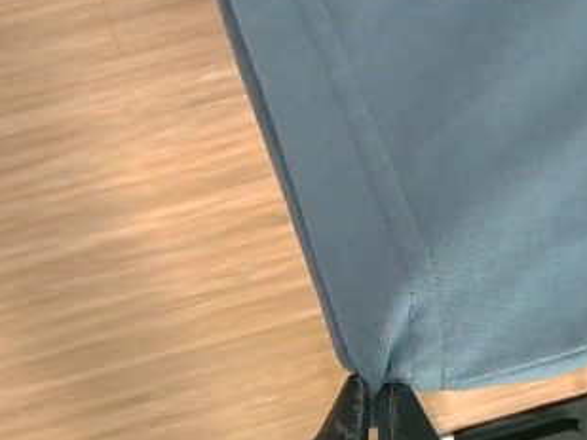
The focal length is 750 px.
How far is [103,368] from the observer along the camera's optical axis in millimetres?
342

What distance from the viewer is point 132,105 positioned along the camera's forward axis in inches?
11.24

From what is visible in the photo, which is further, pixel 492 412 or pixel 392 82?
pixel 492 412

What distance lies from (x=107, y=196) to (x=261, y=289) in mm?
75

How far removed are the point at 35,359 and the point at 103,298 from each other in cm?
4.4

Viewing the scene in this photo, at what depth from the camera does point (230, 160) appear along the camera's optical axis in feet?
0.983

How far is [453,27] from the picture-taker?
0.238 m

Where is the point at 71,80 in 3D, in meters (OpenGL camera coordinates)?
(-0.077, 0.048, -0.280)

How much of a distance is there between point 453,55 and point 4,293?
0.203 m

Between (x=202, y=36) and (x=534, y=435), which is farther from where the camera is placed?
(x=534, y=435)

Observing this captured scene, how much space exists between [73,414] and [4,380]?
3.4 cm

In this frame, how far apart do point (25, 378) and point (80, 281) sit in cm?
5.8

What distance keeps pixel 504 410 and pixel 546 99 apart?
0.204 m

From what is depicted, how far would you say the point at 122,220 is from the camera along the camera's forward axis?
30.7 cm

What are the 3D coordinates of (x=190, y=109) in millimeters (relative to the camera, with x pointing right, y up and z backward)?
(-37, 40, -288)

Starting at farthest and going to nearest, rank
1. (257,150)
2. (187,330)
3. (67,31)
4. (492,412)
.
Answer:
(492,412)
(187,330)
(257,150)
(67,31)

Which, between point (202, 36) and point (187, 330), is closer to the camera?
point (202, 36)

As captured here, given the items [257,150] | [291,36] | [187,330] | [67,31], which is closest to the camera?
[291,36]

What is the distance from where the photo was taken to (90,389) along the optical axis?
34.6cm

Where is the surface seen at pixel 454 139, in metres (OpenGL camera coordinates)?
(0.051, 0.025, -0.232)

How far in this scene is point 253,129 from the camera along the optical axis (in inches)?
11.58

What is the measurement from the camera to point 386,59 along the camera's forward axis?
235 millimetres

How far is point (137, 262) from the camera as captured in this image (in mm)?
317
